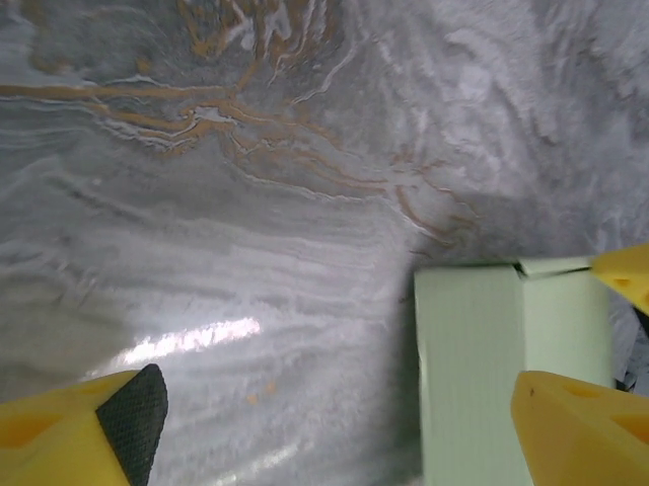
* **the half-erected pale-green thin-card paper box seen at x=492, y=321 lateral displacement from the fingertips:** Right: 6.1cm
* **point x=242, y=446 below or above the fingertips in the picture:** Below
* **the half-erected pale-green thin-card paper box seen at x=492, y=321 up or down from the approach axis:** Down
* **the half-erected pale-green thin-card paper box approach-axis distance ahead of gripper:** 5.6cm
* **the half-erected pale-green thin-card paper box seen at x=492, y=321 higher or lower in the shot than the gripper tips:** Higher
